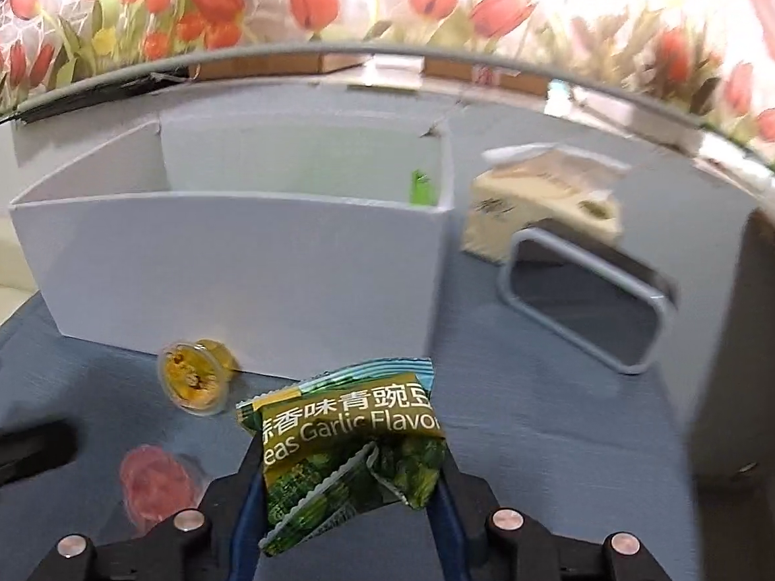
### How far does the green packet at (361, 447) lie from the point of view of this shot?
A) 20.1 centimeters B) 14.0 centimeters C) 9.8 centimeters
C) 9.8 centimeters

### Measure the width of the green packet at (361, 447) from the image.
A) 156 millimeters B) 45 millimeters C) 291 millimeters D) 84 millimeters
B) 45 millimeters

